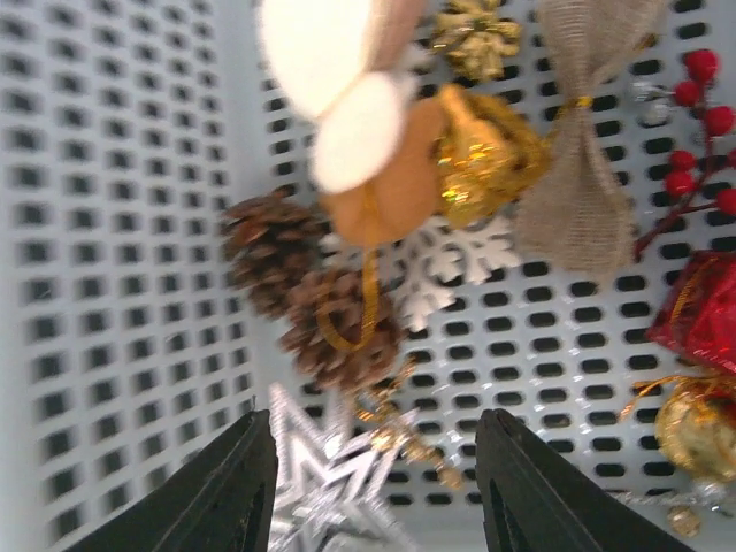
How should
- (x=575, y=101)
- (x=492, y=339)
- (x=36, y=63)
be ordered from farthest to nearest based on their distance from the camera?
(x=492, y=339)
(x=575, y=101)
(x=36, y=63)

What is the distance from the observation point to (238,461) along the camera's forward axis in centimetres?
7.3

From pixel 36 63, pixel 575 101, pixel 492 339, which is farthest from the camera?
pixel 492 339

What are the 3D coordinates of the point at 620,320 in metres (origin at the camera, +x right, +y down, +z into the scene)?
(0.093, 0.015, 0.161)

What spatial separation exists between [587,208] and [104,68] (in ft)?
0.549

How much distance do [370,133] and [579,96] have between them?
7.3cm

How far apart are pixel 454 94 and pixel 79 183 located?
0.115 metres

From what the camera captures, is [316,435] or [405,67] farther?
[316,435]

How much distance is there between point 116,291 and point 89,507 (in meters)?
0.060

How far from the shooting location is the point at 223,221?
173 mm

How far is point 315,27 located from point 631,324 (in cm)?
15.2

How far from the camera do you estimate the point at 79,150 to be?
13.2 cm

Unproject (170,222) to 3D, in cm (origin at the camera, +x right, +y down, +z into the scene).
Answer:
(-6.7, -1.9, 15.7)

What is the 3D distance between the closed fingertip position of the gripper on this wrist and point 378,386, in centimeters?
8.4

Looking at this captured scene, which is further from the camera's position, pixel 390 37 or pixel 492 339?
pixel 492 339

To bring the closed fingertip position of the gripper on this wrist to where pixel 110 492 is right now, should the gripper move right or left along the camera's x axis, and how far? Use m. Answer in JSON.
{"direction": "left", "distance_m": 0.075}

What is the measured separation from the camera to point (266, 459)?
3.57 inches

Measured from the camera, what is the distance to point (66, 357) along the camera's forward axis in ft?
0.399

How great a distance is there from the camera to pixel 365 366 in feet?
0.509

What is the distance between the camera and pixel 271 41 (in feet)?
0.560

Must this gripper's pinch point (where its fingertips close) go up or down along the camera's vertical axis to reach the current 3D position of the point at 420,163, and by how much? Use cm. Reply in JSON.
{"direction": "up", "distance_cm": 6.8}

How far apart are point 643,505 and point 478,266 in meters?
0.102

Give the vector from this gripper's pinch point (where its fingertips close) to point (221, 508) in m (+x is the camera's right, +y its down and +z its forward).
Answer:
(-0.024, 0.001, -0.029)

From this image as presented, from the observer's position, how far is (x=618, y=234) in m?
0.155

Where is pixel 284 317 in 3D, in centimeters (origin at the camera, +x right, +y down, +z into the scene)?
(-3.4, 1.7, 19.4)

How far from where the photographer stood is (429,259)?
0.175 m

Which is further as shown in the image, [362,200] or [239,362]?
[239,362]
